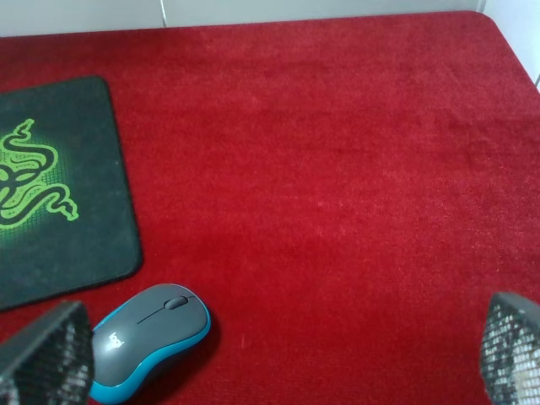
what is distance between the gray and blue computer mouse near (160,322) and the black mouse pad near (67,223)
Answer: About 0.151 meters.
